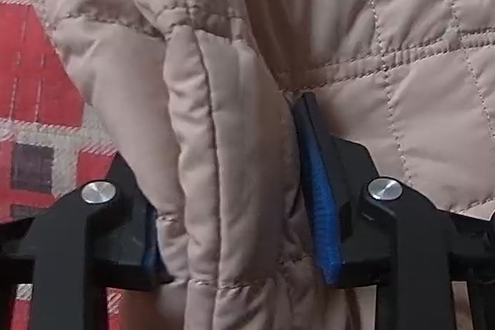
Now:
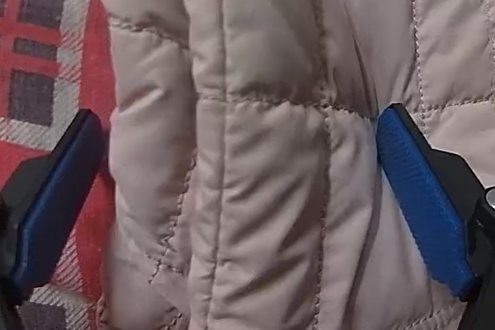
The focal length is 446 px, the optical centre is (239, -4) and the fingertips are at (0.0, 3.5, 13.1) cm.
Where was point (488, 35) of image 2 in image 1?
[487, 128]
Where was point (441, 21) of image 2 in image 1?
[428, 129]
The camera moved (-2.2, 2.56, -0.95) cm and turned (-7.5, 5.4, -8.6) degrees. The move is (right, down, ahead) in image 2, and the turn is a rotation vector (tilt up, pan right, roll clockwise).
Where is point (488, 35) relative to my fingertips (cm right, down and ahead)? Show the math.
Same point in image 1: (487, 128)
Lens distortion: too large to triangulate
Depth ≈ 14.9 cm
Right of the camera ≈ 9.4 cm
Down from the camera ≈ 1.5 cm
Offset = (right, down, depth) - fingertips = (9.4, 1.5, 14.9) - (0.0, 3.5, 13.1) = (9.4, -2.0, 1.8) cm
Between the fingers? no
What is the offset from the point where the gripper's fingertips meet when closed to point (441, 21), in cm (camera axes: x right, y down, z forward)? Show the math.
Same point in image 1: (428, 129)
Lens distortion: too large to triangulate
Depth ≈ 14.6 cm
Right of the camera ≈ 7.1 cm
Down from the camera ≈ 0.9 cm
Offset = (right, down, depth) - fingertips = (7.1, 0.9, 14.6) - (0.0, 3.5, 13.1) = (7.1, -2.6, 1.5) cm
Between the fingers? no
